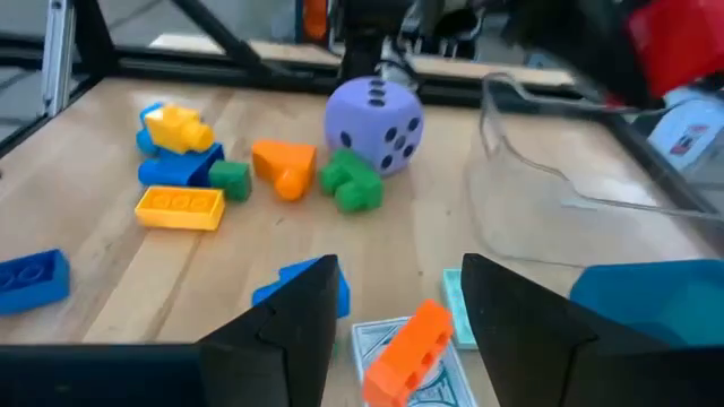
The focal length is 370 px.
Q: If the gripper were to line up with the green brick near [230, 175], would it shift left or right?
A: left
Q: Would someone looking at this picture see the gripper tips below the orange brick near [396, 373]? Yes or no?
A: no
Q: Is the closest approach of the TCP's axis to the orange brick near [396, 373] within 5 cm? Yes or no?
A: no
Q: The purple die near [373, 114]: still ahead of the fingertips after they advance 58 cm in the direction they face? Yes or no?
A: no
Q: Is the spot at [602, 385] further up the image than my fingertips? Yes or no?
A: no
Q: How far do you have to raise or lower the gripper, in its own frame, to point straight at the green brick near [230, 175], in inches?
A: 1.4 in down
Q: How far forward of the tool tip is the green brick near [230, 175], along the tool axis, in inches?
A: 8.8 in
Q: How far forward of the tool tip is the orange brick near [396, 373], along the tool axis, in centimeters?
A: 5.4 cm
